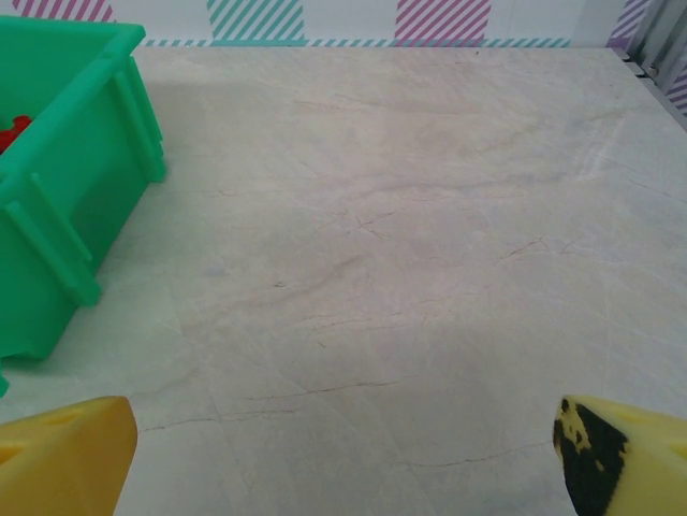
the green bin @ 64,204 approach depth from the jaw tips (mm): 103
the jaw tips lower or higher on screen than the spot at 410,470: higher
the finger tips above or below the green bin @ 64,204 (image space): below
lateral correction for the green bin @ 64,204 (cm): 12 to the left
